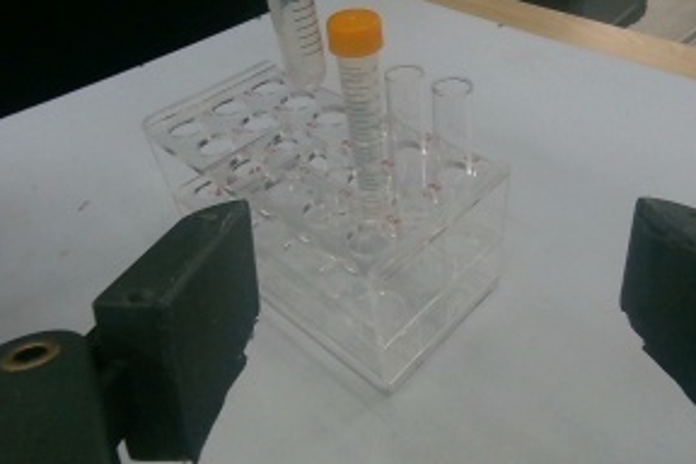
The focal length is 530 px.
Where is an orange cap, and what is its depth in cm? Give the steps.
Position in the image: (356, 25)
Edge pixels: (329, 33), (380, 33)
Apparent size = 380 − 329 = 51 px
Real size ≈ 1.9 cm
Distance from the camera = focal length × real size / apparent size = 530 × 1.9 / 51 = 19.7 cm
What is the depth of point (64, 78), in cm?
67.6
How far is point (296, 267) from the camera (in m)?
0.238
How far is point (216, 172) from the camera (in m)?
0.223
